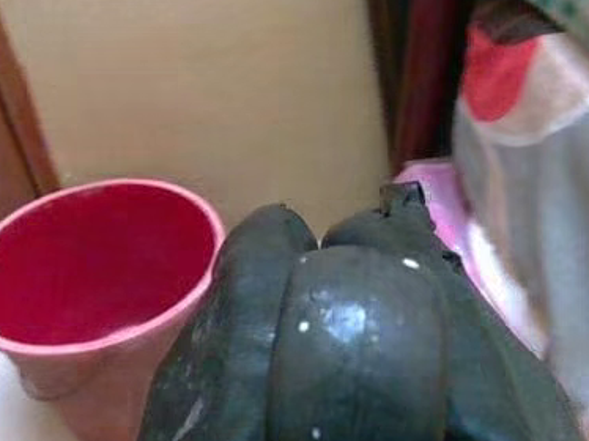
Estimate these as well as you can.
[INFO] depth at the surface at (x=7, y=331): 75.5 centimeters
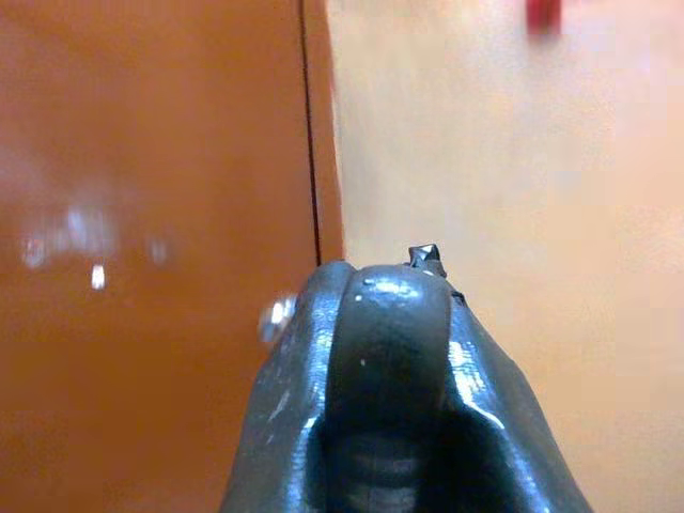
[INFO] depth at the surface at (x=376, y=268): 6.7 centimeters
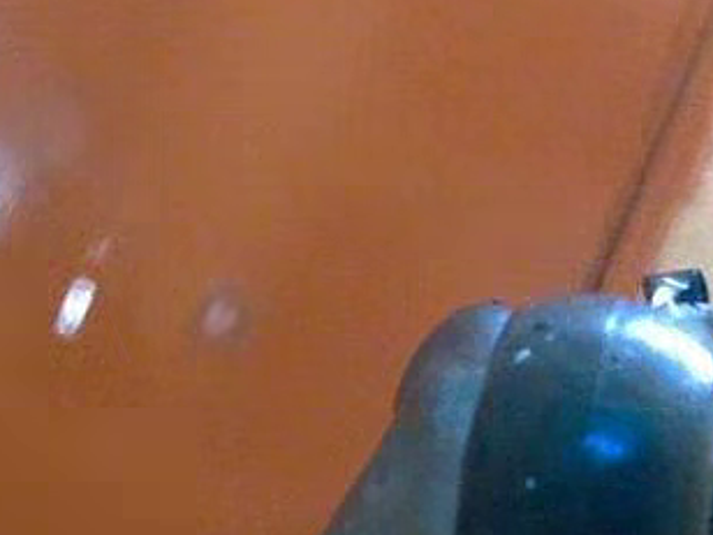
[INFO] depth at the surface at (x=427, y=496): 6.6 centimeters
